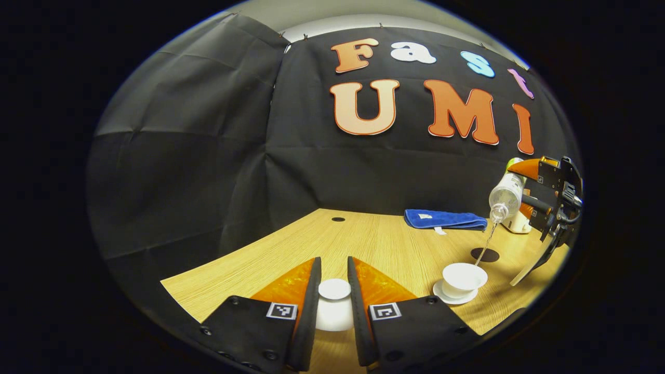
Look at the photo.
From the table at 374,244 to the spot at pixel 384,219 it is 26.8 cm.
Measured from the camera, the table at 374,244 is 44.5 cm away.
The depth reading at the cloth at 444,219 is 55.4 cm.
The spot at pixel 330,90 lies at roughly 70.5 cm from the camera.
